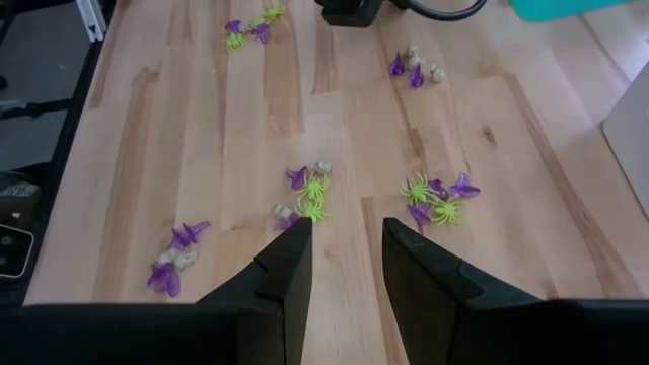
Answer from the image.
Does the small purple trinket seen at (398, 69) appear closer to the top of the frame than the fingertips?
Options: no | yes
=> yes
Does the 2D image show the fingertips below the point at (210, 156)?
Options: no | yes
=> yes
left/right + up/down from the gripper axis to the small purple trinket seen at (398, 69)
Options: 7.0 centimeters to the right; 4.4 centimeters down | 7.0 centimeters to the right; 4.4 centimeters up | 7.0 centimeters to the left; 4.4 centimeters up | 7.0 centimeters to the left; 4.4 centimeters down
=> 7.0 centimeters to the right; 4.4 centimeters up
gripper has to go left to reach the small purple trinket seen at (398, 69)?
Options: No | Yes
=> No
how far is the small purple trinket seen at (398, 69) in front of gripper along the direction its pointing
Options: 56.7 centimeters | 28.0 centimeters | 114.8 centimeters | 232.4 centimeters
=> 28.0 centimeters
